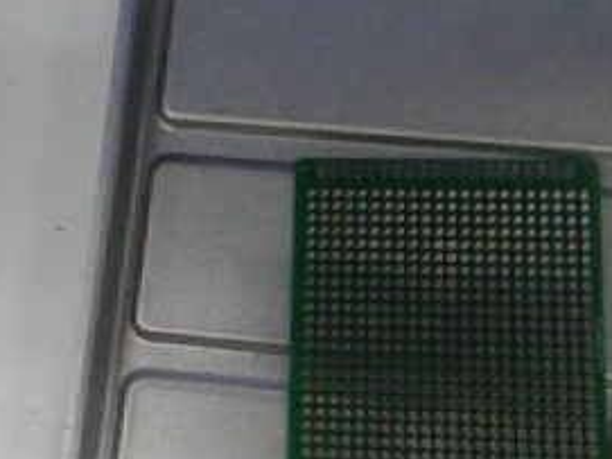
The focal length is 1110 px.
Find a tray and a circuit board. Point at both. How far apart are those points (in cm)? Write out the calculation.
Tray: pixel (217, 417), depth: about 22.0 cm
Circuit board: pixel (446, 367), depth: about 21.7 cm
Difference across the image: about 4.6 cm
Depth difference = 22.0 - 21.7 = 0.3 cm
Distance = sqrt(difference across the image^2 + depth difference^2) = sqrt(4.6^2 + 0.3^2) = 4.6 cm
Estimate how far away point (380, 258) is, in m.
0.222
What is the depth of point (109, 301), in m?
0.227
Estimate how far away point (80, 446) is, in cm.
22.2
